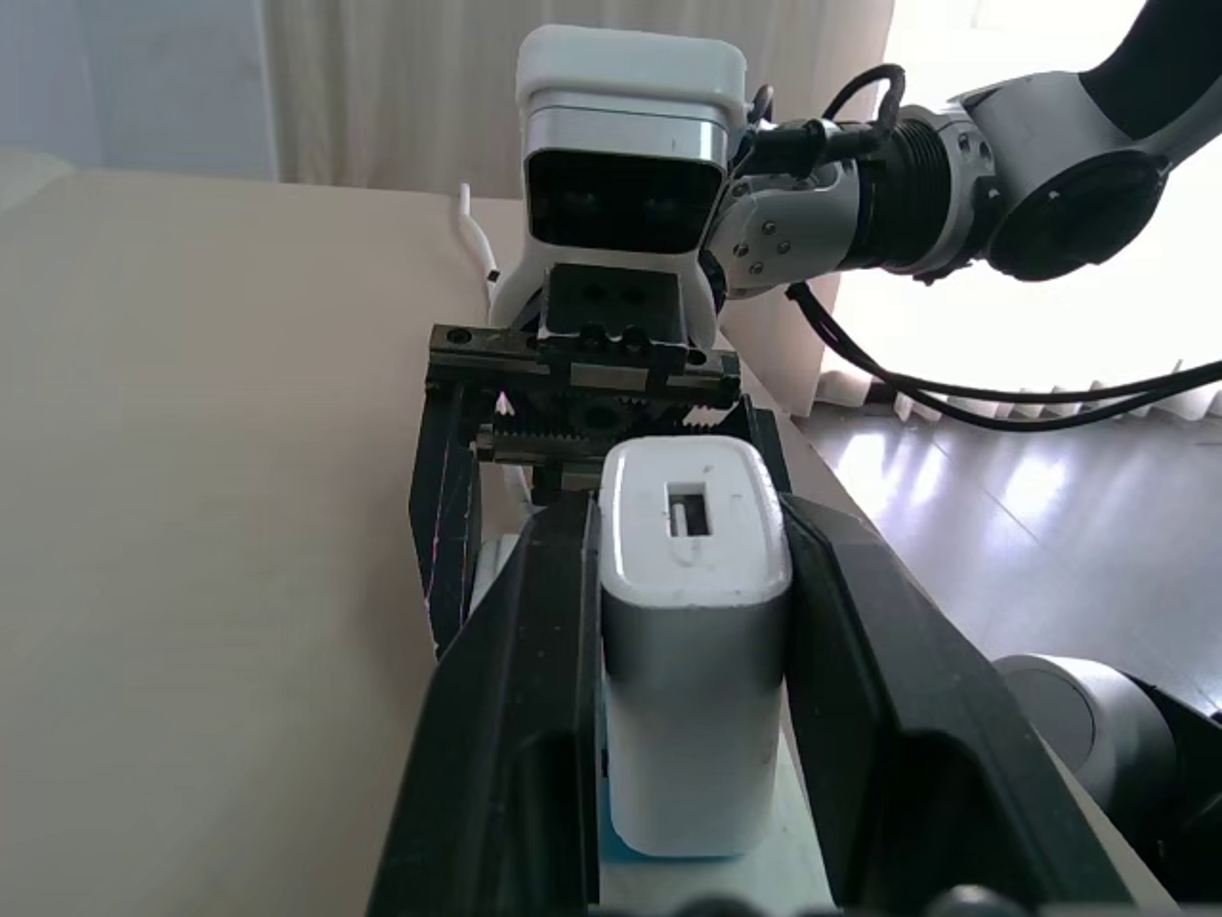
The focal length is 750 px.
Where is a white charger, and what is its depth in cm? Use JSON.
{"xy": [692, 629], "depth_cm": 8.3}
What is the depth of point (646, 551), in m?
0.09
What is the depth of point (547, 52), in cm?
13.8
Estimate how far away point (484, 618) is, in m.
0.07
